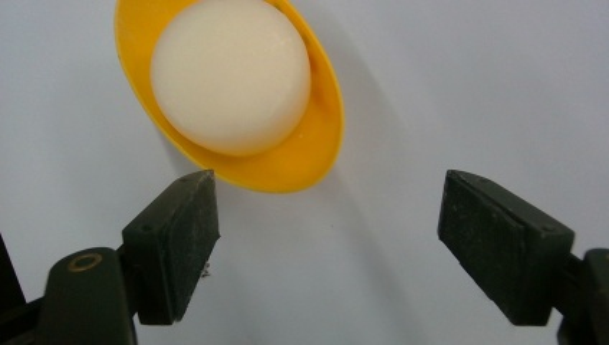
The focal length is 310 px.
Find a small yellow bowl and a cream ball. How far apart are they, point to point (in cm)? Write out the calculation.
Small yellow bowl: pixel (287, 168), depth: about 13.5 cm
Cream ball: pixel (231, 69), depth: about 12.3 cm
Gap across the image: about 4.5 cm
Depth gap = 13.5 - 12.3 = 1.2 cm
Straight-line distance = sqrt(gap across the image^2 + depth gap^2) = sqrt(4.5^2 + 1.2^2) = 4.7 cm
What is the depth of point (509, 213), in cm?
6.9
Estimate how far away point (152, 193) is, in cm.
17.9
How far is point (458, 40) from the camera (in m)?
0.183
